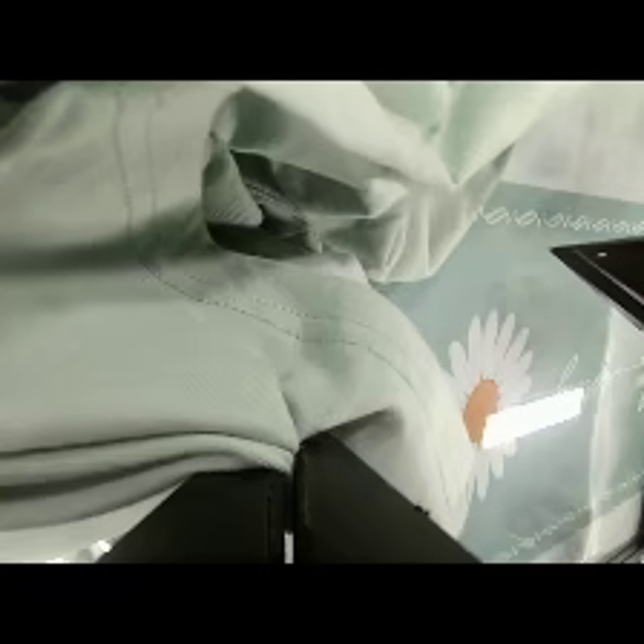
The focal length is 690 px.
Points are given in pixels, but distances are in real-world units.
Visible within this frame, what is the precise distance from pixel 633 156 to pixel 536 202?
0.124m

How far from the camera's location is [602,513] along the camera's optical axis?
56.2 centimetres

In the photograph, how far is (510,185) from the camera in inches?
14.61

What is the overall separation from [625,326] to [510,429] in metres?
0.161

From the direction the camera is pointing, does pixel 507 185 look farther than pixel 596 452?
No

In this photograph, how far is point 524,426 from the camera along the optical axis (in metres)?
0.439

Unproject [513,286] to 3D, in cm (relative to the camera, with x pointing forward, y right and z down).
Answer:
(39.5, 12.2, -2.7)

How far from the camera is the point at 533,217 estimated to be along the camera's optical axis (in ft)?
1.295

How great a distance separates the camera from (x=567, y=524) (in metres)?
0.517

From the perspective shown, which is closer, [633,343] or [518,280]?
[518,280]

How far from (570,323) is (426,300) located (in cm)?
16.3

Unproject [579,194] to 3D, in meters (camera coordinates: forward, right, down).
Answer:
(0.426, 0.172, -0.086)

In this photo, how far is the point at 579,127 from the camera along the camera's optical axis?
40.9 centimetres

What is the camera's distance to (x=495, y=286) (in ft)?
1.252

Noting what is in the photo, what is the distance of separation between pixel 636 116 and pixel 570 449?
23.2cm

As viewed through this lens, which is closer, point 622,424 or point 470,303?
point 470,303

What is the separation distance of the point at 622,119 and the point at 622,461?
0.280m

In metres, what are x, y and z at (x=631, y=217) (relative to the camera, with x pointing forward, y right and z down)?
(0.482, 0.231, -0.081)

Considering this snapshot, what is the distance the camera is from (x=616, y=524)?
1.929 ft

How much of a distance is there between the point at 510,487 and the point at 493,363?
9.6cm

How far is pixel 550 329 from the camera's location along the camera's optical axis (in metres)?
0.437
